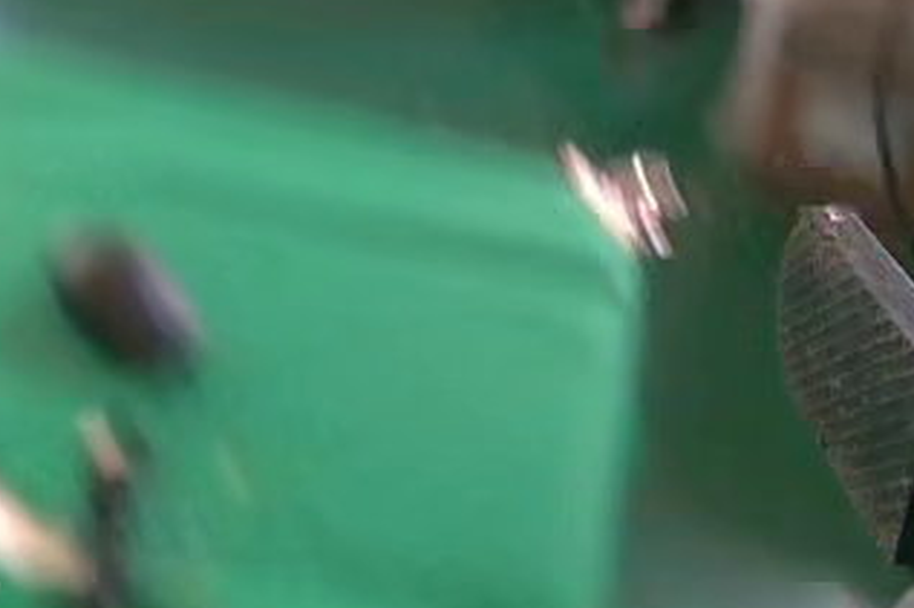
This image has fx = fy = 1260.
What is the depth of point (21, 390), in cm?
47.9
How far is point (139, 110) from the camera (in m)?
0.583
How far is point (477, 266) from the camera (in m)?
0.540
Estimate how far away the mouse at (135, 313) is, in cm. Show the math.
True size ≈ 7.3 cm
Endpoints: (65, 242), (191, 369)
Size in pixels = √((191 - 65)² + (369 - 242)²) = 179 px
Distance = focal length · true size / size in pixels = 1260 · 7.3 / 179 = 51.4 cm
